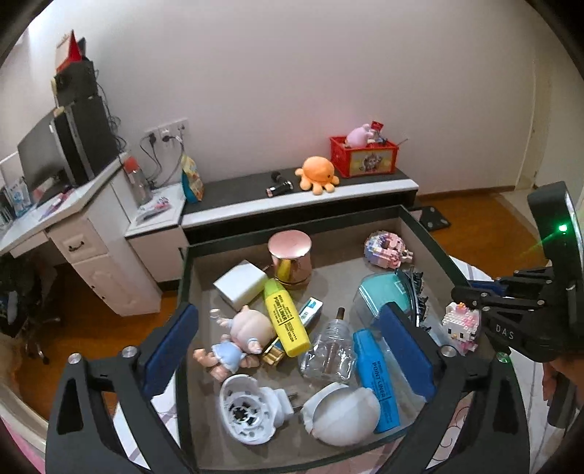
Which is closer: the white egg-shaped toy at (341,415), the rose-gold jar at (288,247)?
The white egg-shaped toy.
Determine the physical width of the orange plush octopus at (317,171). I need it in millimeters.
Approx. 165 mm.
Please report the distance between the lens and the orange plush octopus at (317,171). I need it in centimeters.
Approx. 95.1 cm.
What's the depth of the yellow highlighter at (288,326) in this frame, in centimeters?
Approx. 18.1 cm.
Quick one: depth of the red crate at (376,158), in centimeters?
Approx. 103.6 cm.
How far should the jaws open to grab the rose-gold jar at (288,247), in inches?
Approx. 1.5 in.
